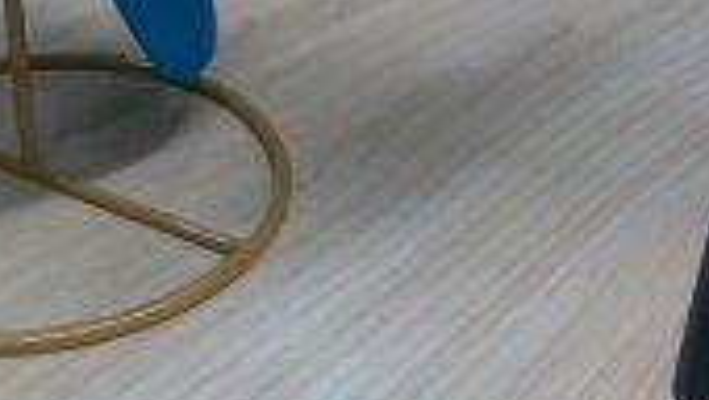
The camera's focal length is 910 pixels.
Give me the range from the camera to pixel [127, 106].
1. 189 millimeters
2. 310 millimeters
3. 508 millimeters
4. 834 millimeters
2.
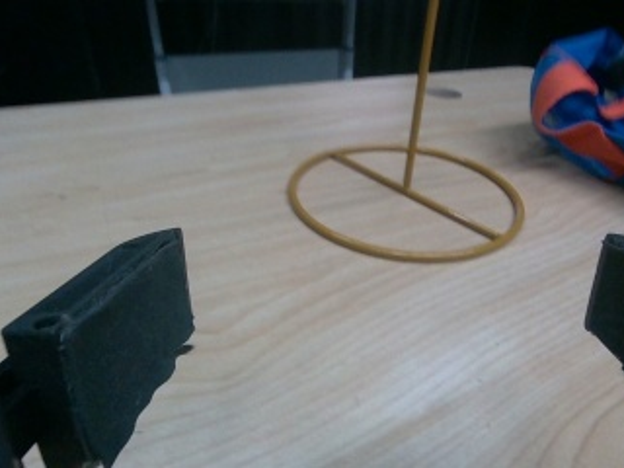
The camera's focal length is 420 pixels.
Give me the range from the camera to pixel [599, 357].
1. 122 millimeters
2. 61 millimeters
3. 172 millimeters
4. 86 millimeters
3.
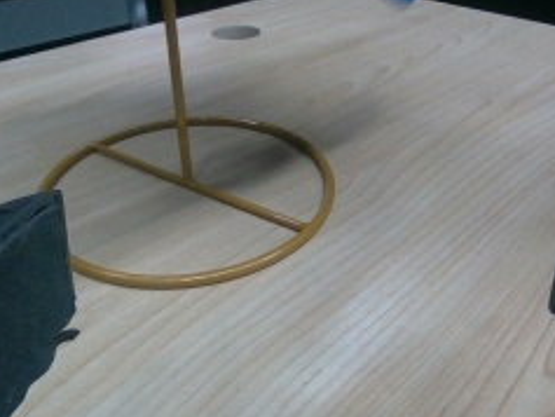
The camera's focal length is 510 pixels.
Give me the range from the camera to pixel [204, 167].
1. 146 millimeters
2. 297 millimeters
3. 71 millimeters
2.
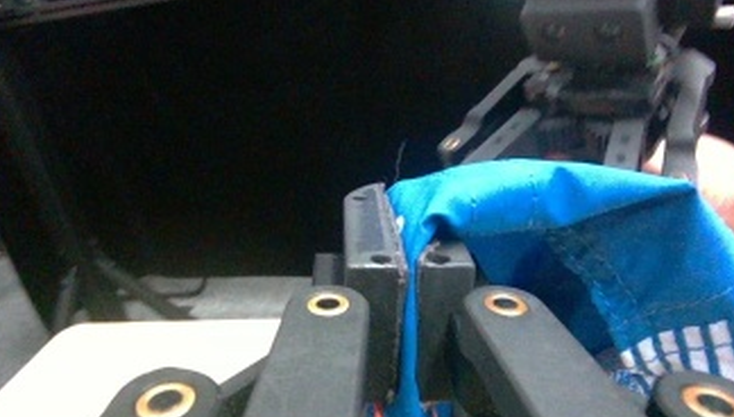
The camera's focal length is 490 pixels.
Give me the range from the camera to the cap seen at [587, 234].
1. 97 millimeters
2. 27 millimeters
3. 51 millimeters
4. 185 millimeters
1.
